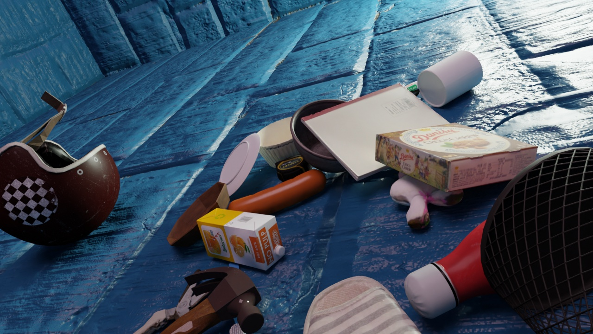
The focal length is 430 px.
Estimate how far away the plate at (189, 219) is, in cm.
67.5
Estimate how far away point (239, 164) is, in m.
0.77
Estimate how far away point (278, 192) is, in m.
0.65
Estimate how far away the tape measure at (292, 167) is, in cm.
73.4
